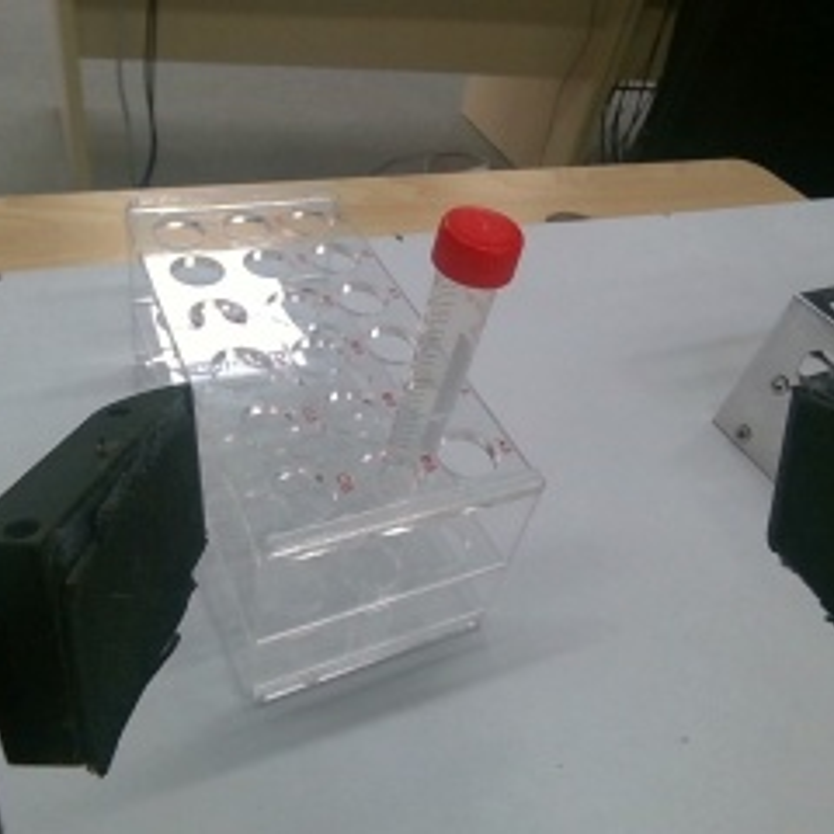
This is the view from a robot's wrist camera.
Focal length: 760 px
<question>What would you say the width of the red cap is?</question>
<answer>approx. 0.019 meters</answer>
